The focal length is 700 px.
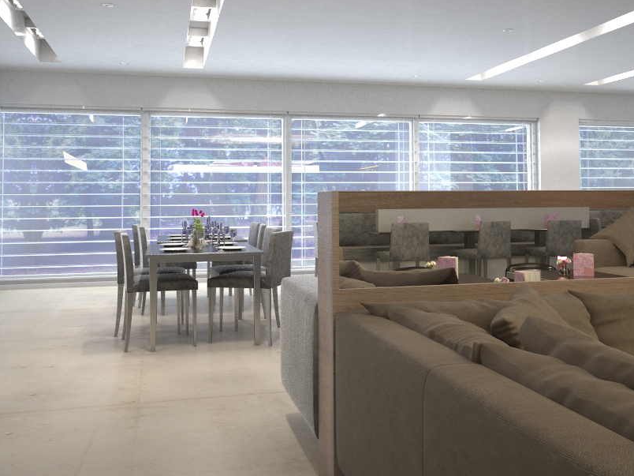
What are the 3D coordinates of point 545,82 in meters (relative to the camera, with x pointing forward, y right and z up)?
(8.81, 2.97, 2.01)

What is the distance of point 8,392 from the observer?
3773 millimetres

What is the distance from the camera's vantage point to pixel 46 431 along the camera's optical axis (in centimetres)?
314

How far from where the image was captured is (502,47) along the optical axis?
22.2ft

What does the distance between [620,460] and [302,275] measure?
314 inches

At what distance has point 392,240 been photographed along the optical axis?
7.69 ft

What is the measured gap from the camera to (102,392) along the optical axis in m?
3.74

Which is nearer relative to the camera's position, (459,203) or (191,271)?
(459,203)

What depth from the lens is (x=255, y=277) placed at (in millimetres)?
4815

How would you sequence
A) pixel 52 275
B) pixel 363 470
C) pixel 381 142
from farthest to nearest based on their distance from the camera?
pixel 381 142 > pixel 52 275 > pixel 363 470

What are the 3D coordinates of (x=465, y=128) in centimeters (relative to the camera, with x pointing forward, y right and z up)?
(945, 205, 151)

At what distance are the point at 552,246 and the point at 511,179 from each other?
24.5 ft

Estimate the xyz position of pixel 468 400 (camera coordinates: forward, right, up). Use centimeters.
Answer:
(130, 28, -30)

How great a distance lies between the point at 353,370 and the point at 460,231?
66cm

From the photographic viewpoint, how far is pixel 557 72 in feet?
26.5

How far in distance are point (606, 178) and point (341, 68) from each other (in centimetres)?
460

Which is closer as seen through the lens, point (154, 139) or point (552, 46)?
point (552, 46)

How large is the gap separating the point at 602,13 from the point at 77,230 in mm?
6230

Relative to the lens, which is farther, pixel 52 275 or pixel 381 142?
pixel 381 142

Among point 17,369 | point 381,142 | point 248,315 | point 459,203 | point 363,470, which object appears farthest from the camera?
point 381,142

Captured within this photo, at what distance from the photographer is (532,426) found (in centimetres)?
110

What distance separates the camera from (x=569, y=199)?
248 cm

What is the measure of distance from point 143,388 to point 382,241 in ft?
6.56
